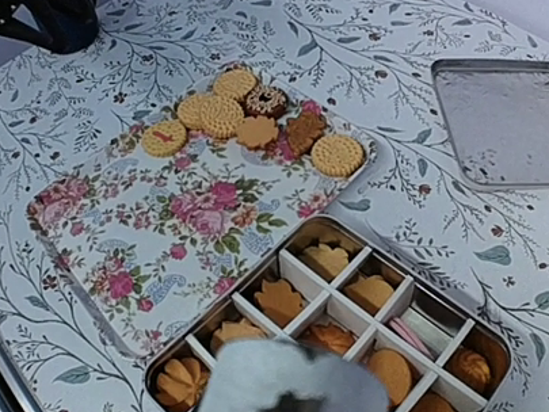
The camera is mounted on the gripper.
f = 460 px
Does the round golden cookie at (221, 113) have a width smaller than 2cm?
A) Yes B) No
B) No
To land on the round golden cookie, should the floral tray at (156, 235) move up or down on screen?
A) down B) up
B) up
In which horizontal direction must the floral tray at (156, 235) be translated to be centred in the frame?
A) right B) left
A) right
